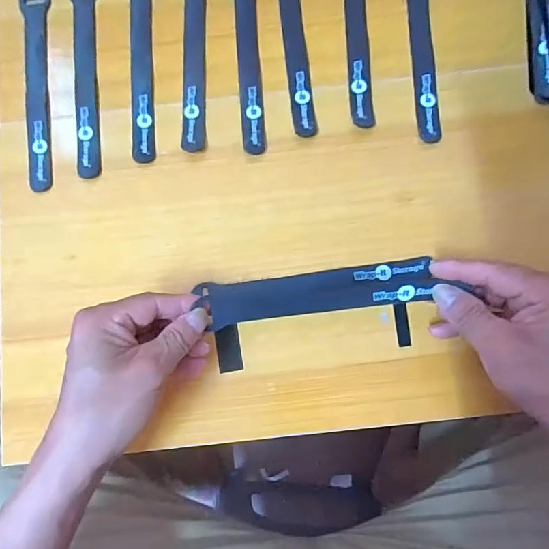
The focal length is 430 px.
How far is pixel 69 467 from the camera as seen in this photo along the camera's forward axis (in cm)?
23.1

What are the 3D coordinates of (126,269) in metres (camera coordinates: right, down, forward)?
(-0.126, -0.003, 0.368)

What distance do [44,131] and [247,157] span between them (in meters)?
0.183

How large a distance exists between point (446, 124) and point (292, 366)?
250 millimetres

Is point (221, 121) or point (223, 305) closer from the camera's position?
point (223, 305)

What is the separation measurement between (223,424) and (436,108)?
329 millimetres

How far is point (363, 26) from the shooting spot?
16.86 inches

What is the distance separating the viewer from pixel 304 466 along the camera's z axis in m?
0.803

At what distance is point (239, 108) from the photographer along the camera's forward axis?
40.6cm

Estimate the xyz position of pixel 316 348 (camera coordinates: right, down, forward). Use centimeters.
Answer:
(3.3, 6.1, 34.4)

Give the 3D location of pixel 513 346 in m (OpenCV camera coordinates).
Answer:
(0.151, 0.047, 0.277)

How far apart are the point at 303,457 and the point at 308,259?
0.575m

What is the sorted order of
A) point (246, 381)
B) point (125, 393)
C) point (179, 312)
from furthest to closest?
point (246, 381)
point (179, 312)
point (125, 393)

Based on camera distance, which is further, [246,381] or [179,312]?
[246,381]

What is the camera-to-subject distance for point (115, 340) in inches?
10.30

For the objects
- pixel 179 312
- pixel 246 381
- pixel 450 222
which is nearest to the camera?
pixel 179 312

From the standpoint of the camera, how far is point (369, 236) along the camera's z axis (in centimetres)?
37.5

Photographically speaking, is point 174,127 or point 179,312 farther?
point 174,127

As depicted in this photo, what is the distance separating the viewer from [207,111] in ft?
1.327

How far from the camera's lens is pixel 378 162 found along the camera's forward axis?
0.395 meters

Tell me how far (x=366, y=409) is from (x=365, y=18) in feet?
1.148

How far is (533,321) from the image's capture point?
0.275 meters

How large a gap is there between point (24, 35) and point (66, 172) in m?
0.142
